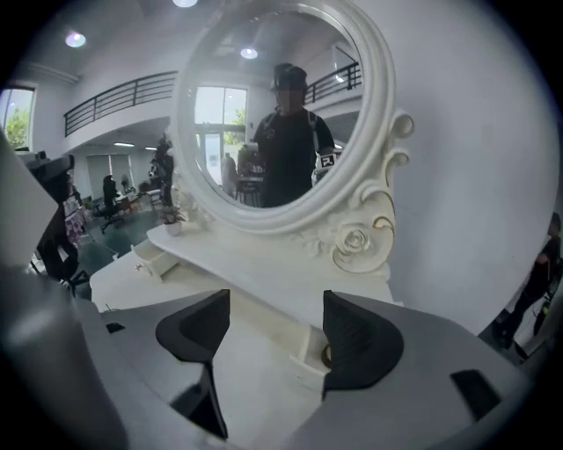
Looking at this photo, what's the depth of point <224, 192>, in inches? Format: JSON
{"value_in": 14.3}

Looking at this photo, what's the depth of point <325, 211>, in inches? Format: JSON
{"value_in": 9.7}

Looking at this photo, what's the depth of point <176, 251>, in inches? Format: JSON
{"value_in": 11.7}

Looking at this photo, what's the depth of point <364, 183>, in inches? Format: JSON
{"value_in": 7.8}

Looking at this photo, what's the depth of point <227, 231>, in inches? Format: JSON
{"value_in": 14.4}

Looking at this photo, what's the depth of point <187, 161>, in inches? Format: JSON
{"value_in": 13.2}

